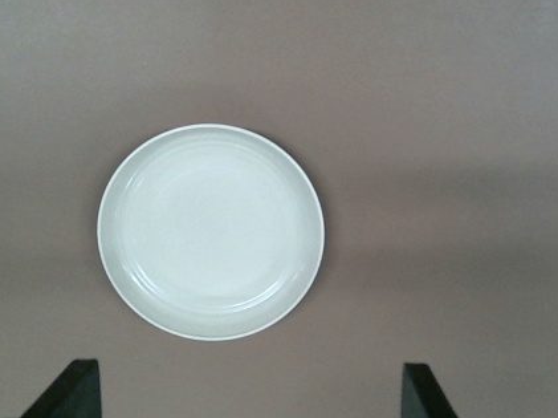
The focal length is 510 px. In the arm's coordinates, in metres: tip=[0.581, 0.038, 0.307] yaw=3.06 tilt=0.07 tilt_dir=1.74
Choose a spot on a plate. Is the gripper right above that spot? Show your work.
Plate: at (211, 224)
Spot straight below the gripper: (268, 192)
Offset right in the image ≈ -0.052 m
Offset up in the image ≈ -0.030 m
Image right, in the arm's axes = (cos(yaw), sin(yaw)) = (cos(3.06), sin(3.06)) = (-0.997, 0.082)
Image up, in the arm's axes = (-sin(yaw), cos(yaw)) = (-0.082, -0.997)
Move = offset right · image right + offset up · image up = -0.052 · (-0.997, 0.082) + (-0.030) · (-0.082, -0.997) = (0.054, 0.026) m
Goal = tip + move = (0.581, 0.038) + (0.054, 0.026) = (0.635, 0.064) m
Distance to move = √(0.054² + 0.026²) = 0.060 m
Lined up (within 0.02 m)? 0.060 ≥ 0.02, so no
